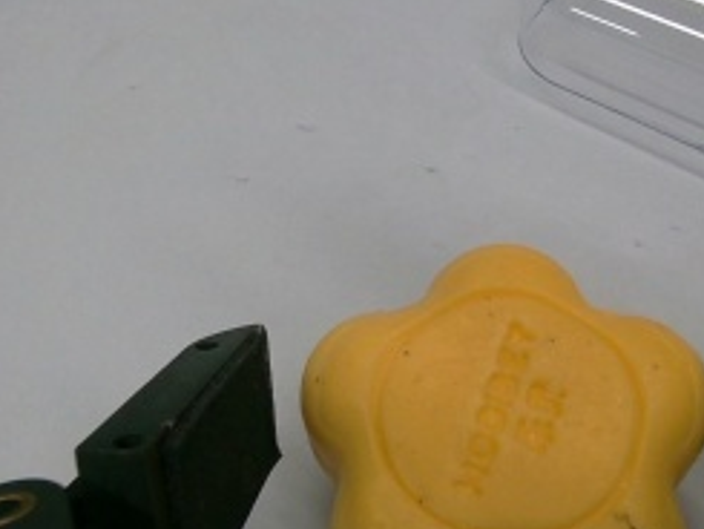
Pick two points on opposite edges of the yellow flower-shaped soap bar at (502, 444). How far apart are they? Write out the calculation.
Actual size ≈ 5.8 cm
Edge pixels: (312, 438), (699, 452)
Apparent size = √((699 − 312)² + (452 − 438)²) = 387 px
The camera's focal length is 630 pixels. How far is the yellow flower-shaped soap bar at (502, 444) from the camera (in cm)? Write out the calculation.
Distance from the camera = focal length × actual size ÷ apparent size = 630 × 5.8 ÷ 387 = 9.4 cm
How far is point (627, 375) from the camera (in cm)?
9.0
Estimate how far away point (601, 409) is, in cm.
8.8
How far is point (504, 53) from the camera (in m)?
0.17
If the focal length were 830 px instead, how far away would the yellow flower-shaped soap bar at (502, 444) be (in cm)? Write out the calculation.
Distance from the camera = focal length × actual size ÷ apparent size = 830 × 5.8 ÷ 387 = 12.4 cm
